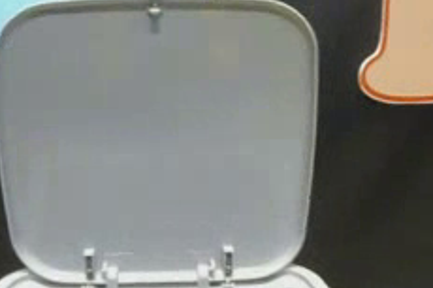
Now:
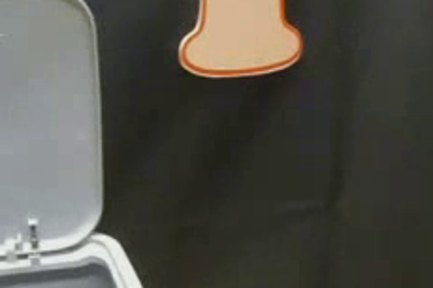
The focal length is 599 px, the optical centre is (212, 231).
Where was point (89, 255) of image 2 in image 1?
[287, 287]
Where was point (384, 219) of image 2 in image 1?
out of view
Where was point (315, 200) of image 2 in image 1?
out of view
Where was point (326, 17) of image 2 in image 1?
out of view
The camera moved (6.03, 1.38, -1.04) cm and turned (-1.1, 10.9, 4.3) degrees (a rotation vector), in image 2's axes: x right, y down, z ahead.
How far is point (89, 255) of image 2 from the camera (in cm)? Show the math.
Match in image 1: (287, 287)
Lens distortion: too large to triangulate
Estimated depth ≈ 39.1 cm
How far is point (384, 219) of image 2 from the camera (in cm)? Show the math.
Match in image 1: out of view, so can't triangulate
Estimated depth ≈ 72.2 cm
